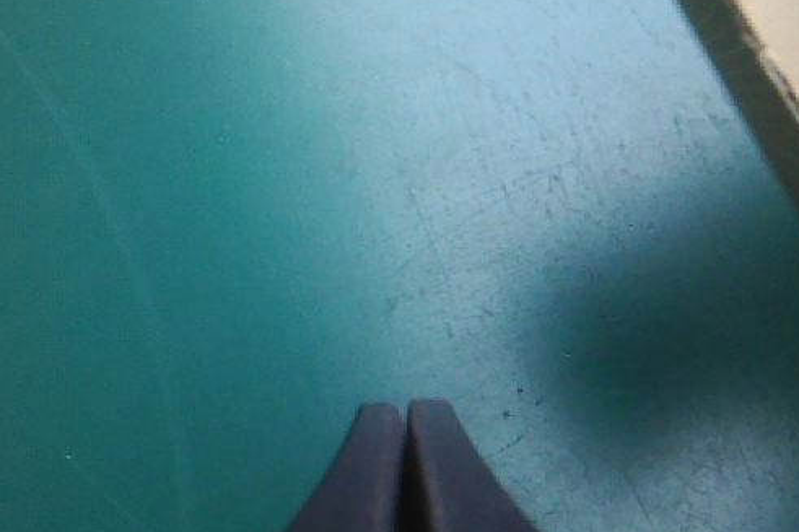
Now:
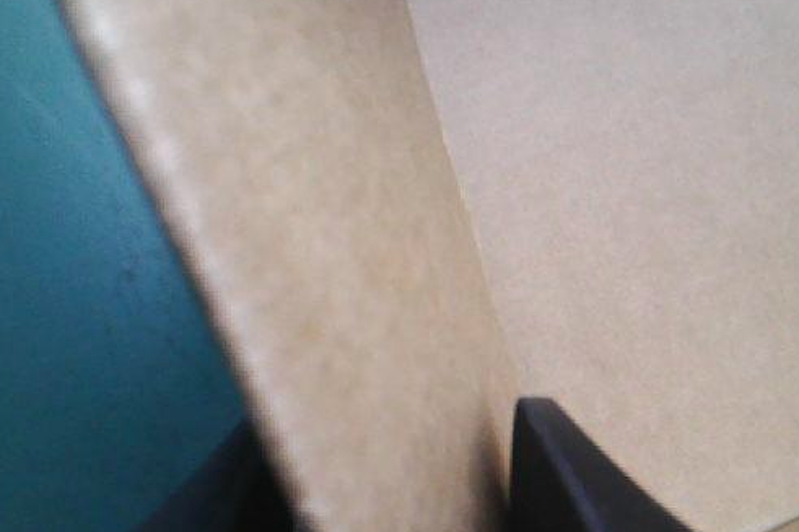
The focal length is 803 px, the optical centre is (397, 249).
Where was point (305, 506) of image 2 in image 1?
moved
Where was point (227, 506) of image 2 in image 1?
on the gripper
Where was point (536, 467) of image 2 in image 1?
on the gripper
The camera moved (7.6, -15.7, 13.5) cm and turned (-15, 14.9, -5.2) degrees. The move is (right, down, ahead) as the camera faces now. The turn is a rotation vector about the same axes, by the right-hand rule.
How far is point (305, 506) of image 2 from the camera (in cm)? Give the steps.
Same point in image 1: it moved, so can't triangulate
Depth by eye ≈ 6.9 cm
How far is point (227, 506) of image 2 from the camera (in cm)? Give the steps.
Same point in image 1: it moves with the camera, so can't triangulate
Depth by eye ≈ 8.7 cm
